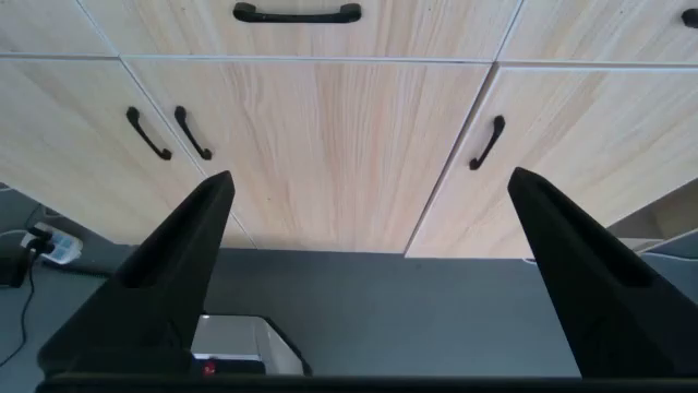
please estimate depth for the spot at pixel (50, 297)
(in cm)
94 centimeters
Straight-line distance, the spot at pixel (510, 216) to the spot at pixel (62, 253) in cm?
116 centimeters
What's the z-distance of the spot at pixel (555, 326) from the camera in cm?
102 centimeters
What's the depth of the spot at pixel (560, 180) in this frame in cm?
60 centimeters
